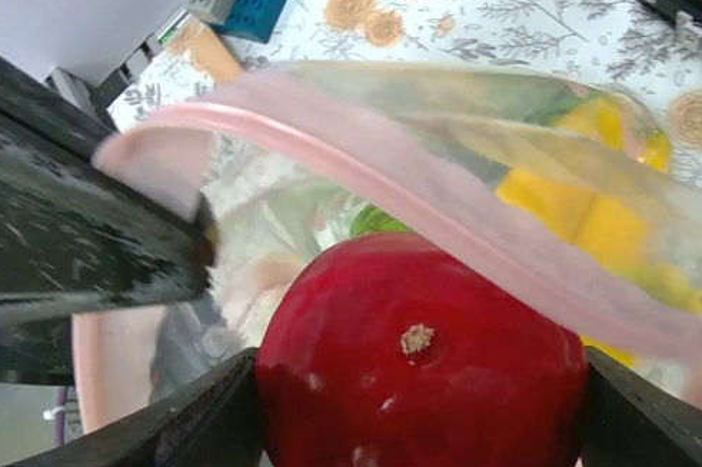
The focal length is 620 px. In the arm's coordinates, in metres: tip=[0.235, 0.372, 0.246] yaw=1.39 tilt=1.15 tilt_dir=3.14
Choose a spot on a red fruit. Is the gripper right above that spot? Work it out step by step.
Red fruit: pixel (423, 377)
Spot straight below the gripper: (420, 359)
Gap right in the picture ≈ 0.017 m
Gap up in the picture ≈ -0.008 m
Picture right, in the arm's axes = (cos(yaw), sin(yaw)) = (cos(1.39), sin(1.39)) = (0.180, 0.984)
Picture up, in the arm's axes = (-sin(yaw), cos(yaw)) = (-0.984, 0.180)
Move = gap right × picture right + gap up × picture up = 0.017 × (0.180, 0.984) + (-0.008) × (-0.984, 0.180) = (0.011, 0.015) m
New position = tip + move = (0.235, 0.372) + (0.011, 0.015) = (0.246, 0.387) m
Distance to move = √(0.011² + 0.015²) = 0.019 m
Lined up (within 0.02 m)? 0.019 < 0.02, so yes
